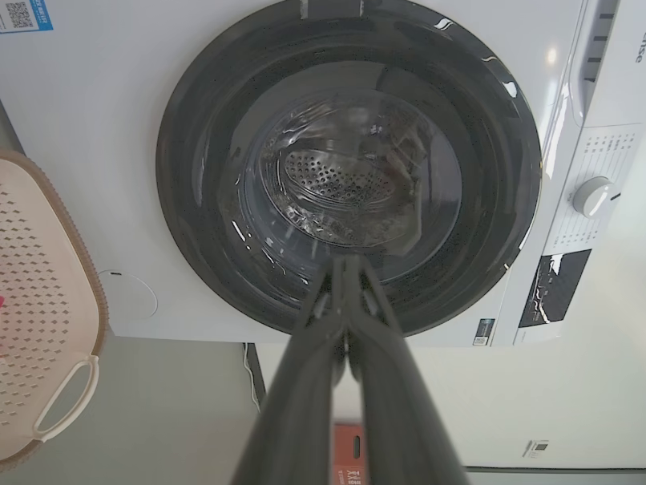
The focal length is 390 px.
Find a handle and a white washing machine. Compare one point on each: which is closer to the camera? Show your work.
Handle: at (42, 435), depth ≈ 40.7 cm
White washing machine: at (296, 97), depth ≈ 47.7 cm
Compare the depths: 40.7 < 47.7
Answer: handle
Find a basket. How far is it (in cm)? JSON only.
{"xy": [50, 323], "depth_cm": 50.3}
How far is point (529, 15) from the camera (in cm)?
41.5
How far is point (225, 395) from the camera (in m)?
1.311
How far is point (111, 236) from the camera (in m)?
0.600
